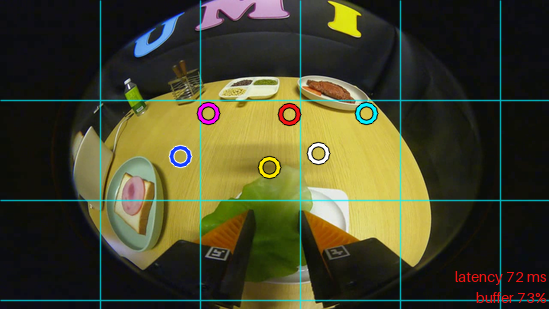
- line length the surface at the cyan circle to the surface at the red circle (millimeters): 217
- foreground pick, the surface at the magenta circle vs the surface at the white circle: surface at the white circle
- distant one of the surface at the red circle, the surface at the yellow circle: surface at the red circle
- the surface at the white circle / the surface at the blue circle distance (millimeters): 241
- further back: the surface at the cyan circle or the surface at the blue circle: surface at the cyan circle
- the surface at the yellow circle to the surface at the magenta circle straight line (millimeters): 240
